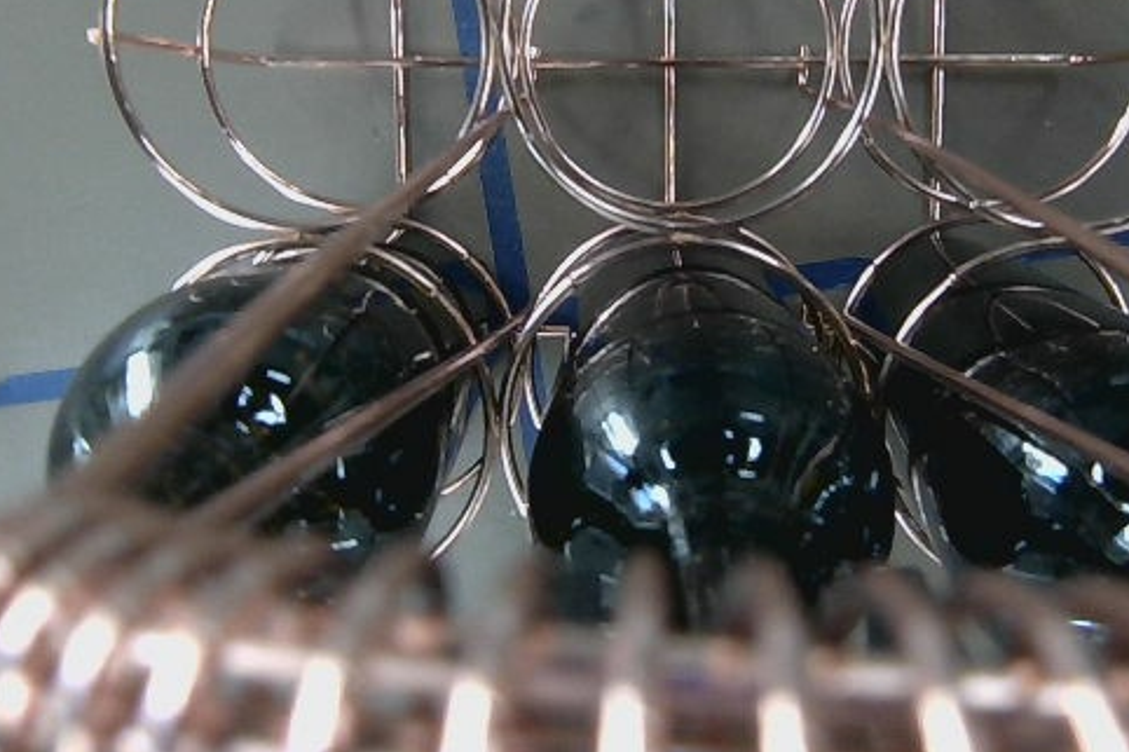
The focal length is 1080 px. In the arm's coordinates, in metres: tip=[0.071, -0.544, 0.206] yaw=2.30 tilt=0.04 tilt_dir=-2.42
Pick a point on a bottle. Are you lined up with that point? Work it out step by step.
Bottle: pixel (1008, 500)
Going straight down, the gripper lands at: (689, 376)
Gap right in the image ≈ 0.054 m
Gap up in the image ≈ 0.005 m, ignoring height (the point only appears below the landing spot because of the viewpoint)
Image right, in the arm's axes = (cos(yaw), sin(yaw)) = (cos(2.30), sin(2.30)) = (-0.666, 0.746)
Image up, in the arm's axes = (-sin(yaw), cos(yaw)) = (-0.746, -0.666)
Move = gap right · image right + gap up · image up = 0.054 · (-0.666, 0.746) + 0.005 · (-0.746, -0.666) = (-0.040, 0.037) m
Goal = tip + move = (0.071, -0.544) + (-0.040, 0.037) = (0.031, -0.507) m
Distance to move = √((-0.040)² + 0.037²) = 0.054 m
Lined up (within 0.02 m)? 0.054 ≥ 0.02, so no
